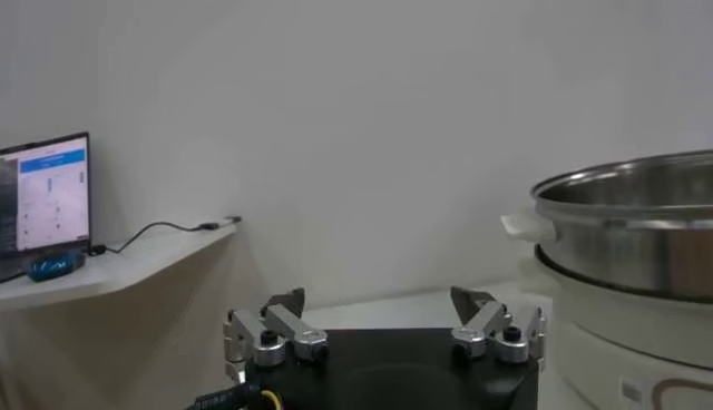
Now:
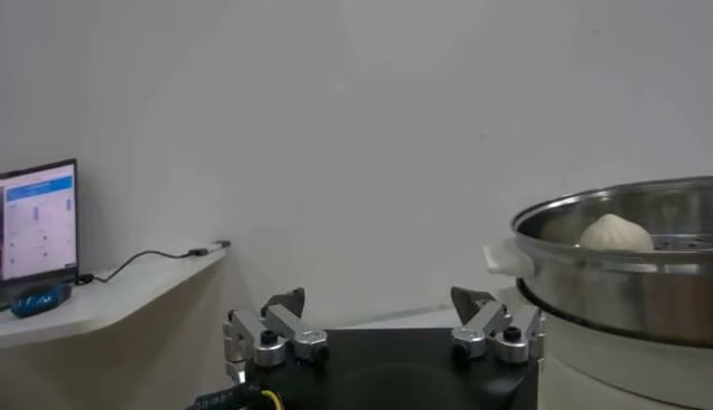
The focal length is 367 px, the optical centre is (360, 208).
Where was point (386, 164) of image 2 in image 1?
[398, 140]
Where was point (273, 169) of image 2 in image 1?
[285, 144]
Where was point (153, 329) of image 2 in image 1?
[163, 303]
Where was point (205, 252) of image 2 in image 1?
[216, 226]
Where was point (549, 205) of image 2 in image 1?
[572, 176]
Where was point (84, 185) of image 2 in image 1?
[96, 158]
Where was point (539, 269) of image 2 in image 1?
[561, 232]
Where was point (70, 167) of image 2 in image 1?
[83, 140]
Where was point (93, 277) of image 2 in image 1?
[105, 249]
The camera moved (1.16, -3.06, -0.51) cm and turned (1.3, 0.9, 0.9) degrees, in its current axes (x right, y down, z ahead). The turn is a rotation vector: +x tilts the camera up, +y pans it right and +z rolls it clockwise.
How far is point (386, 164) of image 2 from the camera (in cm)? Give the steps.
Same point in image 1: (398, 140)
Lens distortion: small
With the camera's turn undone = (398, 140) rotated by (-1.3, -0.9, -0.9) degrees = (391, 148)
Parallax in y = 148 - 164 = -16 px
Pixels from centre = 148 - 208 = -60 px
Depth = (focal length * move down - pixels from centre * move ahead) / parallax = (367 * (-3.06) - (-60) * (-0.51)) / (-16) = (-1123.02 - 30.6) / (-16) = -1153.62 / (-16) = 72.1 cm
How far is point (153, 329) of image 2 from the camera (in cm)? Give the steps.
Same point in image 1: (163, 303)
Lens distortion: small
With the camera's turn undone = (163, 303) rotated by (-1.3, -0.9, -0.9) degrees = (156, 316)
Parallax in y = 316 - 329 = -13 px
Pixels from centre = 316 - 208 = 108 px
Depth = (focal length * move down - pixels from centre * move ahead) / parallax = (367 * (-3.06) - 108 * (-0.51)) / (-13) = (-1123.02 - (-55.08)) / (-13) = -1067.94 / (-13) = 82.1 cm
